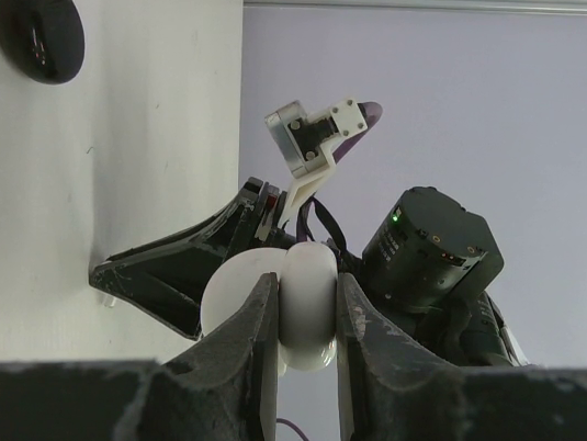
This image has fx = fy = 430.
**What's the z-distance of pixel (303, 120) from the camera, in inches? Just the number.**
9.4

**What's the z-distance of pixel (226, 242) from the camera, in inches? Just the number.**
10.2

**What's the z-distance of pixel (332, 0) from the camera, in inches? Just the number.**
31.4

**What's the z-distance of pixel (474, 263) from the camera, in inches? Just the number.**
9.2

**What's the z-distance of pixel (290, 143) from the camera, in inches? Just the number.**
9.5

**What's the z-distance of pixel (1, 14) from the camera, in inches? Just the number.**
7.6

